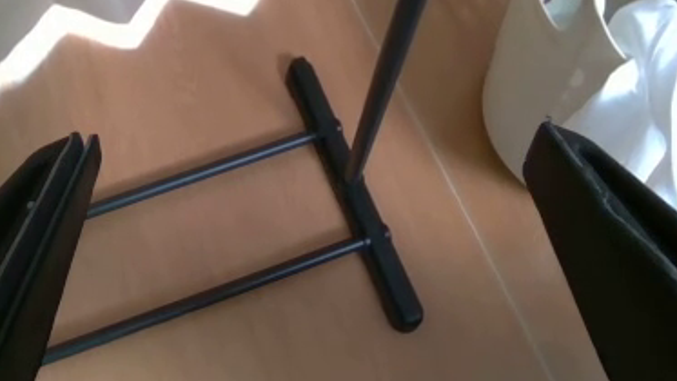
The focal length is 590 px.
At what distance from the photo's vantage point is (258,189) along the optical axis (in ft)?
2.69

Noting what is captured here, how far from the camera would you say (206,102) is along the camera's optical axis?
85.9cm

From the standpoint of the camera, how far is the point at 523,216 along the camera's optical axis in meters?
0.85

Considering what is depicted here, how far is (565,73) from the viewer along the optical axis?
1.987ft

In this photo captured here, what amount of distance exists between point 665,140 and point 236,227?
502 millimetres

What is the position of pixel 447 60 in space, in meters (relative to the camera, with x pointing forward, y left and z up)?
(0.926, -0.161, 0.198)

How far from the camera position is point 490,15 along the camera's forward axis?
962 mm

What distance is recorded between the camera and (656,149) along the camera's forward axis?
1.660 ft

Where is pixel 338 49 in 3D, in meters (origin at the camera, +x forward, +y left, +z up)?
(0.914, 0.003, 0.216)

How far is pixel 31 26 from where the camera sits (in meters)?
0.81

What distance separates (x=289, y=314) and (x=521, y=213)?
34.8 centimetres

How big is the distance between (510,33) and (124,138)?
52.8 cm

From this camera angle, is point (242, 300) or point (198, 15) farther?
point (198, 15)

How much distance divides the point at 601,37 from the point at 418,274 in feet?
1.25

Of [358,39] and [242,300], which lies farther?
[358,39]

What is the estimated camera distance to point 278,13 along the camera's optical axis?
925 millimetres

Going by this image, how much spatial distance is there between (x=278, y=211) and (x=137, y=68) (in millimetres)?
310

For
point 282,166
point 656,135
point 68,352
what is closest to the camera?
point 656,135

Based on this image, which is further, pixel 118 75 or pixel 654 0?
pixel 118 75

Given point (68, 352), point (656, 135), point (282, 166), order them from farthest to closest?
1. point (282, 166)
2. point (68, 352)
3. point (656, 135)

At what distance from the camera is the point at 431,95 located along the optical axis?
2.961ft

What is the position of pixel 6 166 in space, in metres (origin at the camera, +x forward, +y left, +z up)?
(0.790, 0.468, 0.035)

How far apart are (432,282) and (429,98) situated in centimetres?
27.3
